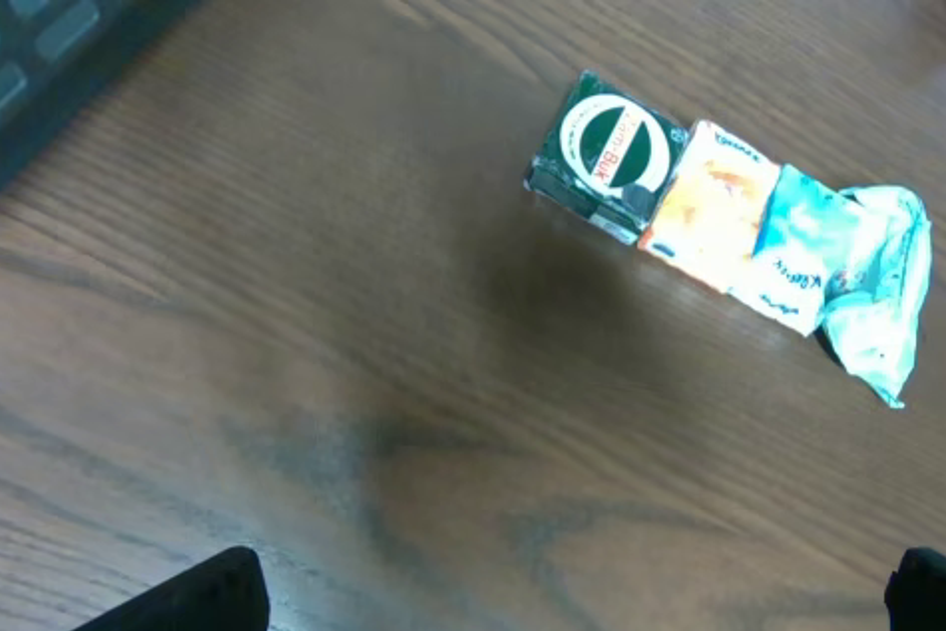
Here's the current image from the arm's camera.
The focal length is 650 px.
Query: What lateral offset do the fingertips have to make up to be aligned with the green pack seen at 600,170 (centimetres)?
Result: 1.3 cm right
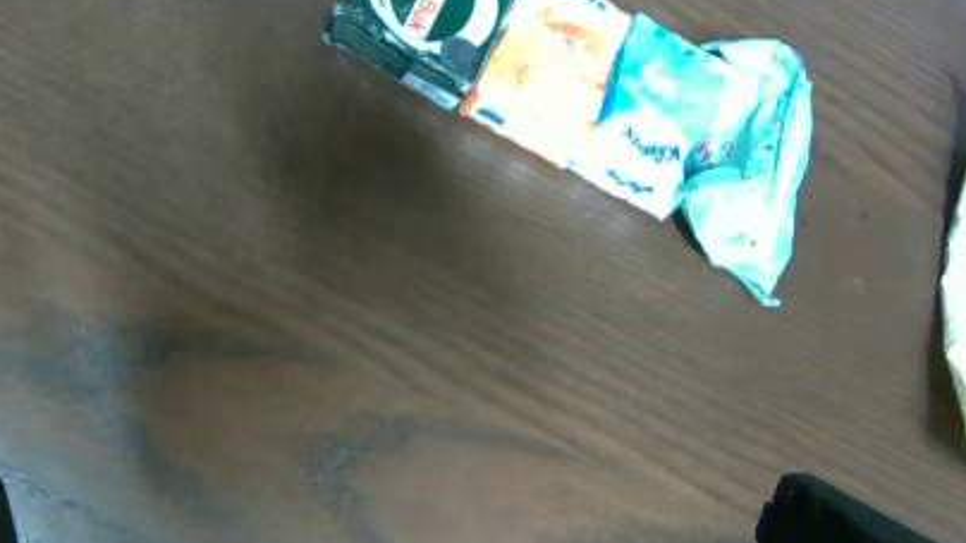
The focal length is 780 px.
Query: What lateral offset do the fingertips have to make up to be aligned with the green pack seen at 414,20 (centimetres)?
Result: 1.3 cm right
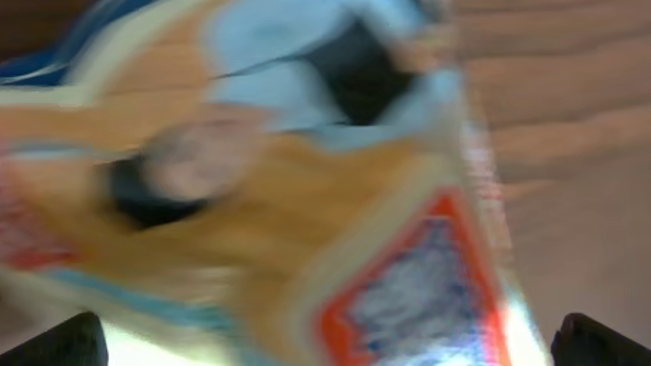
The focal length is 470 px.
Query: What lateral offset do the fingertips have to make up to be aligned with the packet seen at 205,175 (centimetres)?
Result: 3.0 cm left
